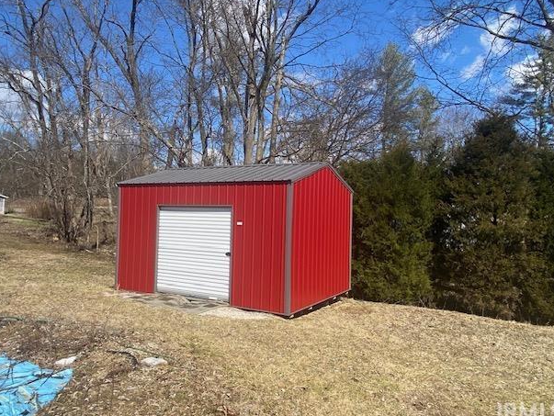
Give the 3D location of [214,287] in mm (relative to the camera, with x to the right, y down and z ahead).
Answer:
(-1099, 1406, 8032)

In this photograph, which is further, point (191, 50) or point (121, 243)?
point (191, 50)

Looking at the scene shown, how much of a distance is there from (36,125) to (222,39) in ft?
28.1

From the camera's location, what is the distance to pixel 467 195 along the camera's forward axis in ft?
28.9

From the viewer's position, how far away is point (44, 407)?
11.7ft

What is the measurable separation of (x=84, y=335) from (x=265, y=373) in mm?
2243

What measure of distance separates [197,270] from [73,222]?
12532 millimetres

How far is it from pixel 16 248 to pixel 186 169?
9.87 meters

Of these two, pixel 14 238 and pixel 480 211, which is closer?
pixel 480 211

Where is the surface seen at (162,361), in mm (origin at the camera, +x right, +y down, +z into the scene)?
(-1155, 1544, 4586)

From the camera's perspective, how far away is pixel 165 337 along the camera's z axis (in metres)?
5.59

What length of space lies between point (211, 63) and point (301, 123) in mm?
3994

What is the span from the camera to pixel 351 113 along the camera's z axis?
15597 mm

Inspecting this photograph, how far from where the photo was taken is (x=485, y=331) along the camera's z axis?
23.4 ft

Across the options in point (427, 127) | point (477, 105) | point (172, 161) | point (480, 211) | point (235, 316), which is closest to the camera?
point (235, 316)

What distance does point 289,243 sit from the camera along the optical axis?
7.14 metres

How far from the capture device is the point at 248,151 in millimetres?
15652

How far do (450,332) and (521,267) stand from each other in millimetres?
2532

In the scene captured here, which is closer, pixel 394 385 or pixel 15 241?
pixel 394 385

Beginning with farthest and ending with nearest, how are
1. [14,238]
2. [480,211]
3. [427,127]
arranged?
[427,127], [14,238], [480,211]

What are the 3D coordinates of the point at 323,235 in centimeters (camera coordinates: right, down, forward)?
(84, 50, 822)

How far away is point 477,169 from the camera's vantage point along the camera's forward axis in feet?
29.0

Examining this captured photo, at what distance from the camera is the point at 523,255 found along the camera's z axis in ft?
27.6
